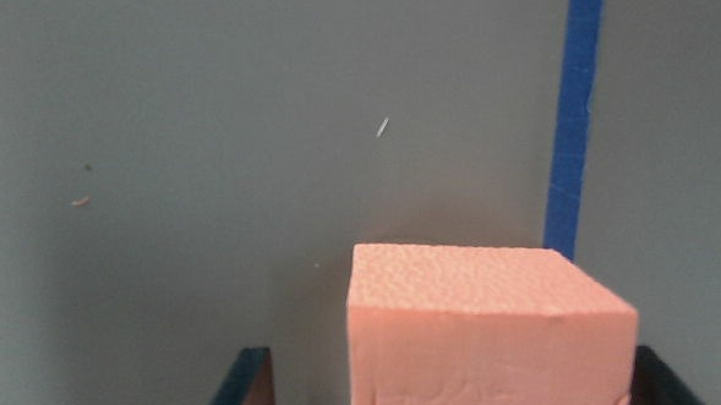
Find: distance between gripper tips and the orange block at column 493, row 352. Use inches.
1.9
